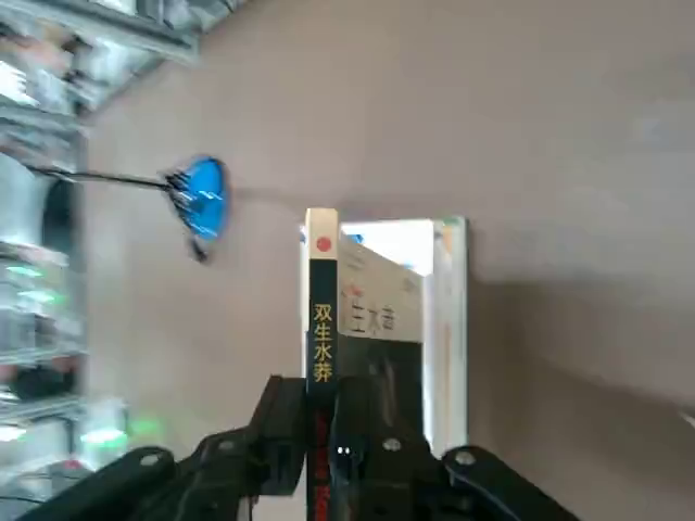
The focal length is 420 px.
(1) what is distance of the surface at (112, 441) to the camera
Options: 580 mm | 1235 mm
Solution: 1235 mm
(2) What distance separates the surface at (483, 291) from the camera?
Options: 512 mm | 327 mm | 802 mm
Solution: 327 mm
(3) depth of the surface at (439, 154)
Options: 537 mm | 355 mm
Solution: 355 mm
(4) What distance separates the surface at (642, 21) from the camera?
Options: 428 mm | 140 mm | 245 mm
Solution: 245 mm
